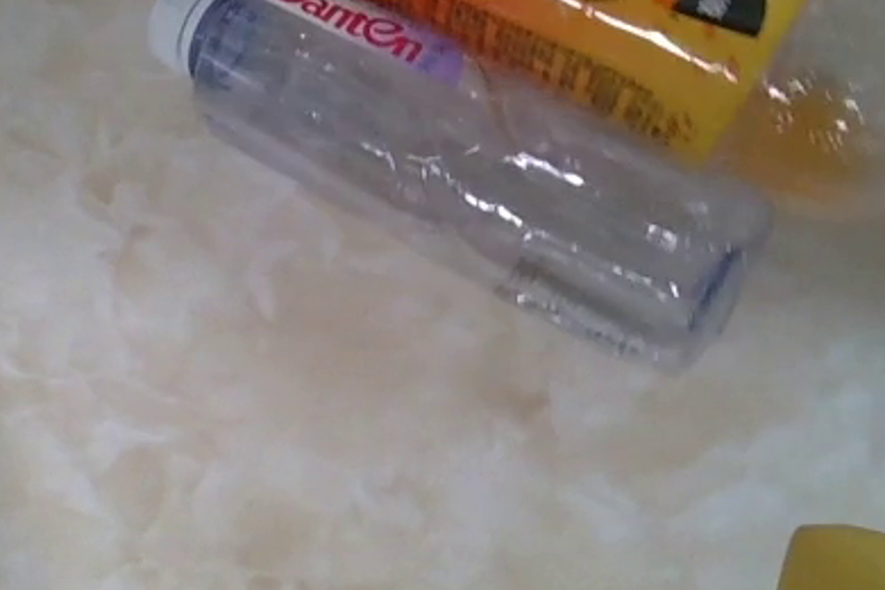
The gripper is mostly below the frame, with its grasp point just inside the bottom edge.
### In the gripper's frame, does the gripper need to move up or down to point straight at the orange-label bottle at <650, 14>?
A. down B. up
B.

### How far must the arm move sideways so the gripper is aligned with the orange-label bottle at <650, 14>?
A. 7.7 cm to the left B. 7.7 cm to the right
B.

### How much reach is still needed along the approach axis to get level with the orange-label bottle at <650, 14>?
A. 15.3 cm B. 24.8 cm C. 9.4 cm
A.

